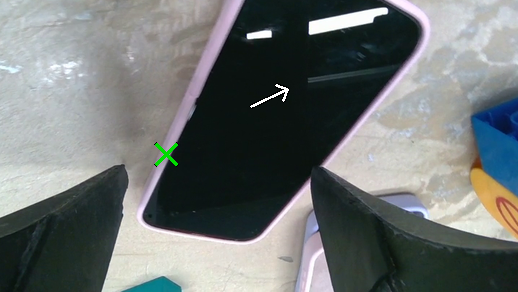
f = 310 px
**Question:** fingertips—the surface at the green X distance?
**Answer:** 26mm

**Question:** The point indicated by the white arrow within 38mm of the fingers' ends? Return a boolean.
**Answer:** False

